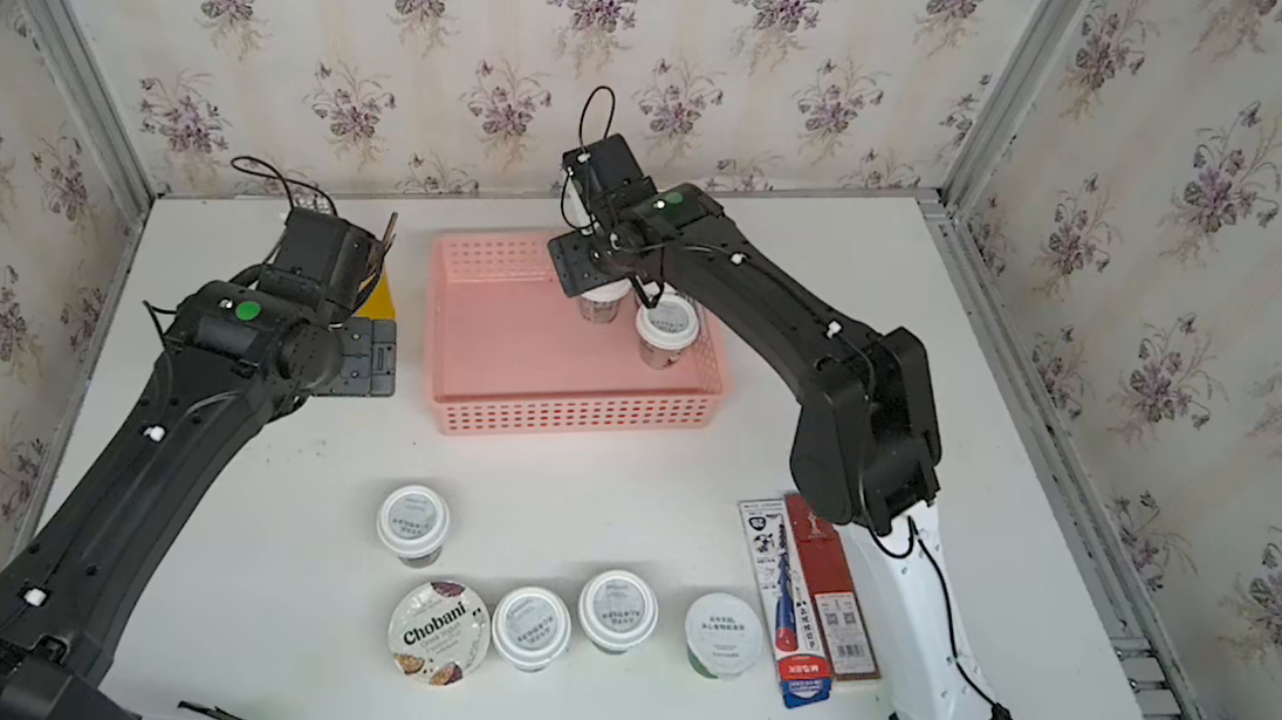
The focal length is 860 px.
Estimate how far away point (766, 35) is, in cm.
109.3
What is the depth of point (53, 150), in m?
1.056
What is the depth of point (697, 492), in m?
0.948
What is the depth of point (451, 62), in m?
1.113
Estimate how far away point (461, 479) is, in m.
0.945
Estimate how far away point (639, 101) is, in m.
1.164
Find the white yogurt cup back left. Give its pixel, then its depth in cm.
(413, 523), 84.8 cm
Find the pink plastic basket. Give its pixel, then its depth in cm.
(502, 361), 104.6 cm
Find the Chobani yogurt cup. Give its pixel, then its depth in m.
(439, 631), 0.799 m
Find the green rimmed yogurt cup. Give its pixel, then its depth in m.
(724, 633), 0.788 m
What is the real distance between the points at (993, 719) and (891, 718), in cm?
7.4
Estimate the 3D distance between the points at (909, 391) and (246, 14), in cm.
85.6
